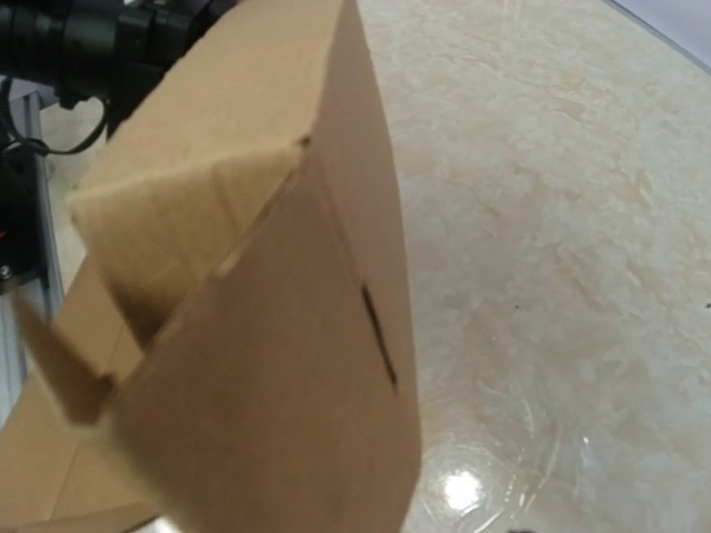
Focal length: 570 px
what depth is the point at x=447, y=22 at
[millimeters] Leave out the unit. 645
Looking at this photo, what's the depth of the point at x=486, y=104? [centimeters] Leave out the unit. 54.9
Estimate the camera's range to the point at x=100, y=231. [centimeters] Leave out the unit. 9.5
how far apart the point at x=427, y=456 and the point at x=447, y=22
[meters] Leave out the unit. 0.513
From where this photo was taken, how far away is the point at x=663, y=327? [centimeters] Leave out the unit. 38.9
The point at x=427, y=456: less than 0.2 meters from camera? No
